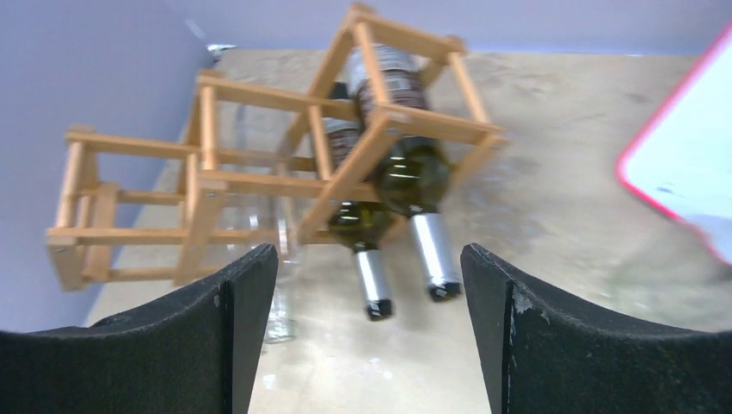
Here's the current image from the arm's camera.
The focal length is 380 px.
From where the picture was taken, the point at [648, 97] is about 18.1 inches away.
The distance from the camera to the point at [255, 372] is 4.9 inches.
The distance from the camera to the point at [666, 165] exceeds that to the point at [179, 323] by 11.7 inches.
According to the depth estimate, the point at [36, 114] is 20.5 inches from the camera.
